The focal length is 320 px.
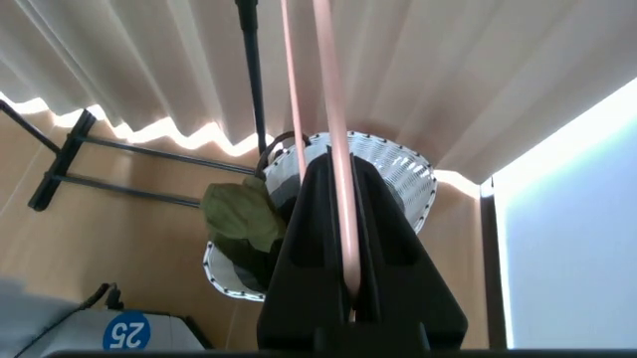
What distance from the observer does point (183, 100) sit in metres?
1.021

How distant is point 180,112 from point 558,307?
4.051 feet

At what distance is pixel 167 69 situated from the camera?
88.5cm

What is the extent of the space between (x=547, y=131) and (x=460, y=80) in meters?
0.293

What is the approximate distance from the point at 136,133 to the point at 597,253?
1.388 meters

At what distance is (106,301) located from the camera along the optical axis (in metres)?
0.914

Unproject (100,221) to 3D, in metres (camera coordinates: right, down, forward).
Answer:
(-0.690, 0.129, 1.028)

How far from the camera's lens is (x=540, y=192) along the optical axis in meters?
0.909

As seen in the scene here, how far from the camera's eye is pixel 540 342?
2.770ft

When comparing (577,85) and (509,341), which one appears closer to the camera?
(577,85)

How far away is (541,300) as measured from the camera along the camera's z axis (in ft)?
2.825

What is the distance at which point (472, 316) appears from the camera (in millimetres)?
1019

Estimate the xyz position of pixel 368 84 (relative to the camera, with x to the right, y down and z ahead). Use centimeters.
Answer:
(14.9, -27.0, 89.7)

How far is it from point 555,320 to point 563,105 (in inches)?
21.22

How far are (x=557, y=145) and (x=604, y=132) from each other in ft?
0.435

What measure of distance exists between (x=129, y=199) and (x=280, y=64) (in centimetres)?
67.1

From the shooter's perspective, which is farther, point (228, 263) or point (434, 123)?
point (434, 123)

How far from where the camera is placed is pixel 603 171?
729 millimetres

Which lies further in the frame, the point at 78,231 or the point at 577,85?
the point at 78,231

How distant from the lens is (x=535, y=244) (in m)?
0.904

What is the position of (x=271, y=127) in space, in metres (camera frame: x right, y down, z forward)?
(-0.156, -0.189, 1.149)
